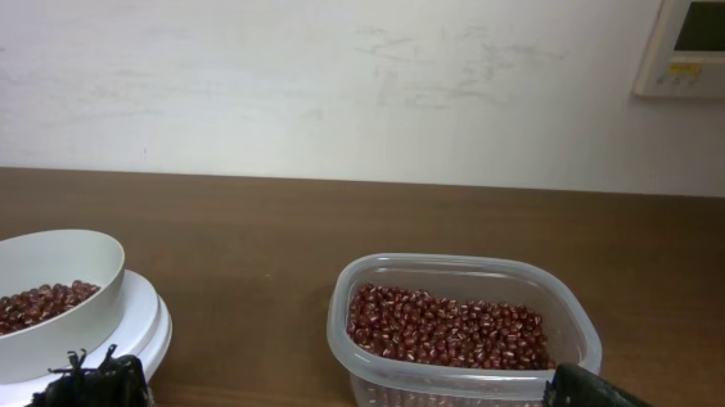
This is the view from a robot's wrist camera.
Q1. How far is the white bowl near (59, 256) from the end of the gripper fingers?
A1. 320 millimetres

